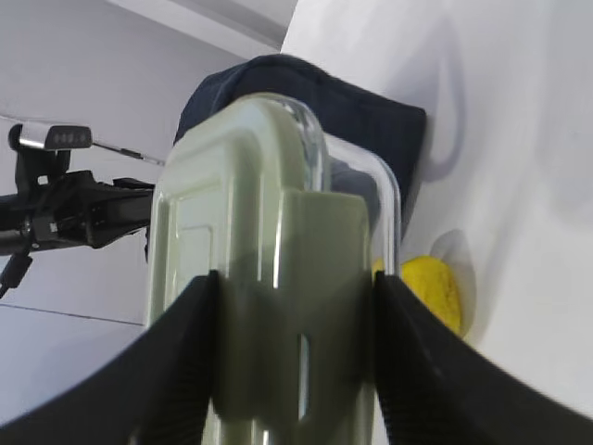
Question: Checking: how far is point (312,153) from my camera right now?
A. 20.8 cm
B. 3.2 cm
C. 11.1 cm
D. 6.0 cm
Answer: C

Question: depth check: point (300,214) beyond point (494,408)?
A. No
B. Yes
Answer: B

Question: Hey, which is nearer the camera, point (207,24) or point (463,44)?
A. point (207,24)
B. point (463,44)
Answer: B

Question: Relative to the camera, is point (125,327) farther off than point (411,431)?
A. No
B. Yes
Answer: B

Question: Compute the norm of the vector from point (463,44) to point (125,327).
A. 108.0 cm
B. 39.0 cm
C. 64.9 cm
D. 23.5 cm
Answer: A

